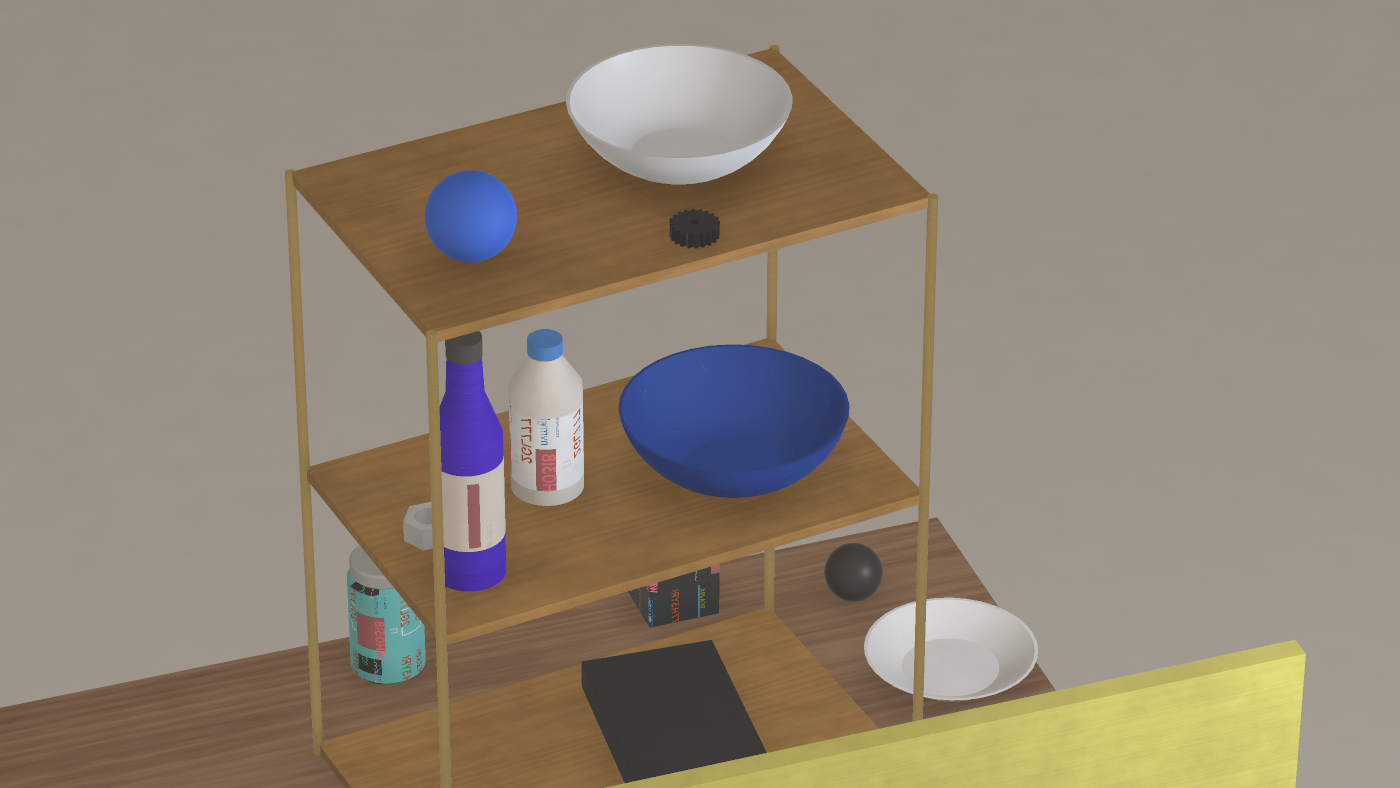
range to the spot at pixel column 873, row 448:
4.55m
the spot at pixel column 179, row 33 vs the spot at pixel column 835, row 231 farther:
The spot at pixel column 179, row 33
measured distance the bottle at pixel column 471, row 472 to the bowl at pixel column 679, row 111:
0.36m
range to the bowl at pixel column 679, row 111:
4.43m
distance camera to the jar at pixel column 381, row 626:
4.74m
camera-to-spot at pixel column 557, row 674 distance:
4.78m
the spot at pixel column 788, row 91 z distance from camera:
4.37m
